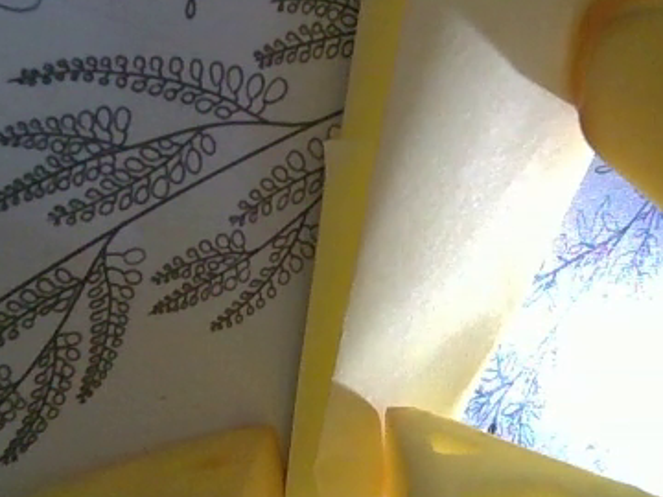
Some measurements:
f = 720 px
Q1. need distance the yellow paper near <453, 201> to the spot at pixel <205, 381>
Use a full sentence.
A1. The segment joining the yellow paper near <453, 201> and the spot at pixel <205, 381> has a length of 3.9cm.

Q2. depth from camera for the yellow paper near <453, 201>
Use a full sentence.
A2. The yellow paper near <453, 201> sits 9.4cm from the camera.

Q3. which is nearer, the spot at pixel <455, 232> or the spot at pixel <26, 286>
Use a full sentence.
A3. Of the spot at pixel <455, 232> and the spot at pixel <26, 286>, nearest the camera position is the spot at pixel <26, 286>.

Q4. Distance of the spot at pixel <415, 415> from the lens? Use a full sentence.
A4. The spot at pixel <415, 415> sits 8.9cm from the camera.

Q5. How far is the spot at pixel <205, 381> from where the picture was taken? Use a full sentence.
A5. By my estimate, the spot at pixel <205, 381> is 8.6cm from the camera.

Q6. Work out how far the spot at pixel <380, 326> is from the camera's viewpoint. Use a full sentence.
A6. The spot at pixel <380, 326> sits 9.5cm from the camera.

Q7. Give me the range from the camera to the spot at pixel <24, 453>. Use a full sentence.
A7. Looking through the camera, the spot at pixel <24, 453> is about 7.6cm away.

